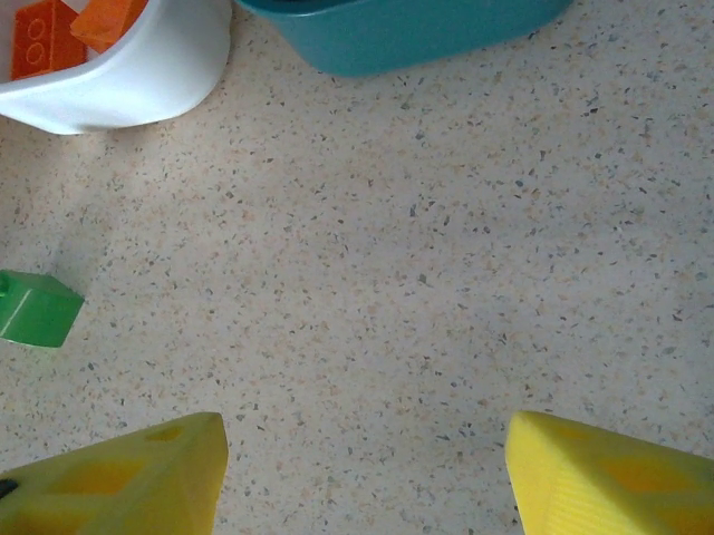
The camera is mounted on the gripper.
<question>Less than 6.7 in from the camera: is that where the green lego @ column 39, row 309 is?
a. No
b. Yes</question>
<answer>a.</answer>
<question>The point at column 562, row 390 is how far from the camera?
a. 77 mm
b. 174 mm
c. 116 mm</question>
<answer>b.</answer>
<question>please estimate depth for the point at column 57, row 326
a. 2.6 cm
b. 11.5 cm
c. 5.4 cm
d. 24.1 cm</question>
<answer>d.</answer>
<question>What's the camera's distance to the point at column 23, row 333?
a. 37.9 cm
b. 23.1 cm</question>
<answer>b.</answer>
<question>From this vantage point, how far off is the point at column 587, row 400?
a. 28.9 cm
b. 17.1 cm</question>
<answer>b.</answer>
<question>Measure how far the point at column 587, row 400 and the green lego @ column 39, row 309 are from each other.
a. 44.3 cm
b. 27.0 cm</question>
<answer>b.</answer>
